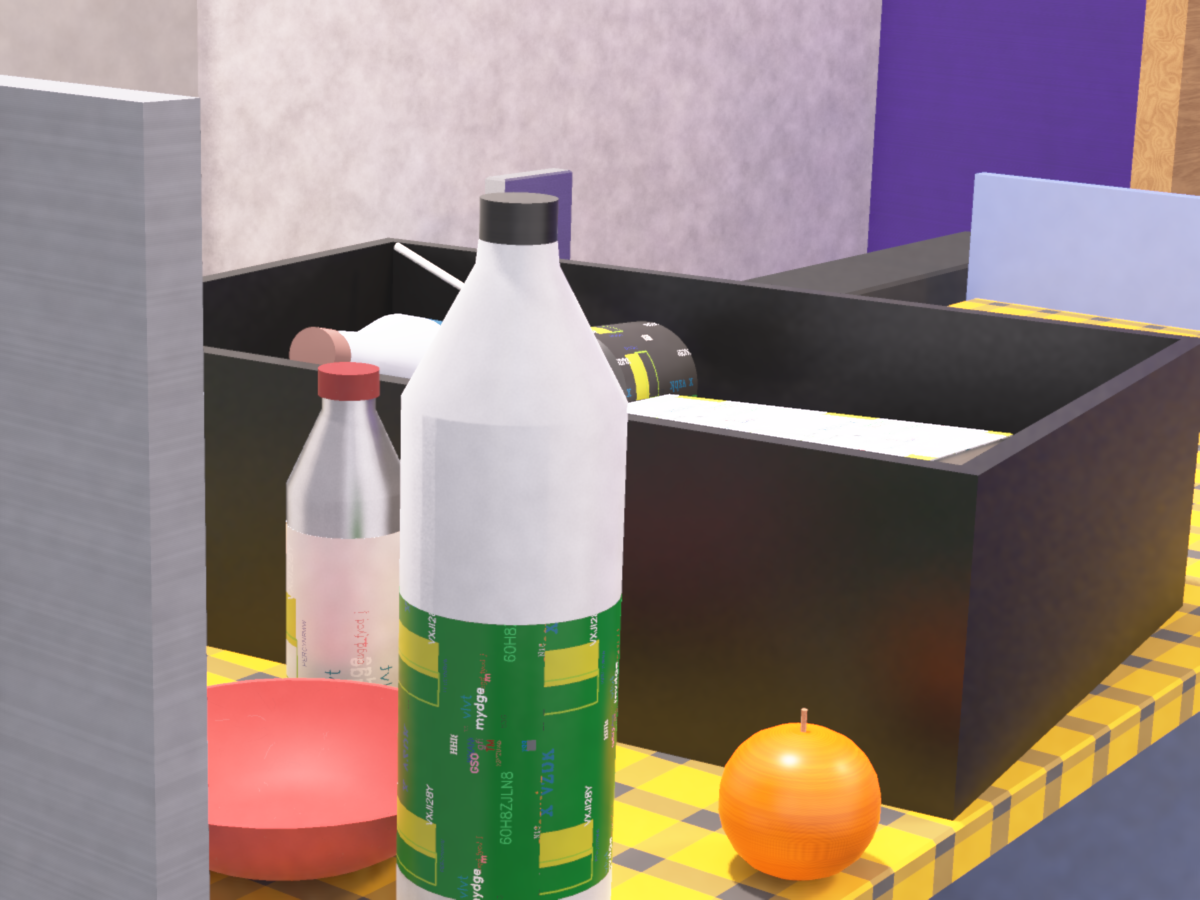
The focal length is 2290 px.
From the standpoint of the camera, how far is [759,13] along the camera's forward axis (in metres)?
4.98

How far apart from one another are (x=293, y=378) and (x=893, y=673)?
0.36m

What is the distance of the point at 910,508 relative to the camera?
3.502ft

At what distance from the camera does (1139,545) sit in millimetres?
1316

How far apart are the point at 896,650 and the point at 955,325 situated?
414 mm

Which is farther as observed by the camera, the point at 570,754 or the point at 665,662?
the point at 665,662

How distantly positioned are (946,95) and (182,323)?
15.471ft

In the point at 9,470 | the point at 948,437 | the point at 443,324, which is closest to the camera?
the point at 9,470

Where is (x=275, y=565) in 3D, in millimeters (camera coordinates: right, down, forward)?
(-179, 64, 1262)

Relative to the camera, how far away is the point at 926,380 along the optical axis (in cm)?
146.9

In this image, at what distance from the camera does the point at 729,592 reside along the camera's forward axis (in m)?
1.12

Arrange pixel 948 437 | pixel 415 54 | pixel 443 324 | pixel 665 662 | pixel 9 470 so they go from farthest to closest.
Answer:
pixel 415 54 → pixel 948 437 → pixel 665 662 → pixel 443 324 → pixel 9 470

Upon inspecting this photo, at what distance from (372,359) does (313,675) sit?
24.0 cm

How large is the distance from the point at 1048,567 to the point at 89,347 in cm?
66.9

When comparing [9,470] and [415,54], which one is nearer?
[9,470]

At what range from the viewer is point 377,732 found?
110.3cm

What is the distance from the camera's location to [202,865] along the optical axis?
648 mm

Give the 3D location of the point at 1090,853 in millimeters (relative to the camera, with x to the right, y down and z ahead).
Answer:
(538, 443, 2512)

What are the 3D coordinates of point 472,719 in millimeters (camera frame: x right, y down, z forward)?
(-49, 103, 877)

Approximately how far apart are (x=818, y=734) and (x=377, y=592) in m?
0.24

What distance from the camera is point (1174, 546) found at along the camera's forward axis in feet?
4.55

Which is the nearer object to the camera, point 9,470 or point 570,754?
point 9,470

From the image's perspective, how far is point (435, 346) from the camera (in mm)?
873
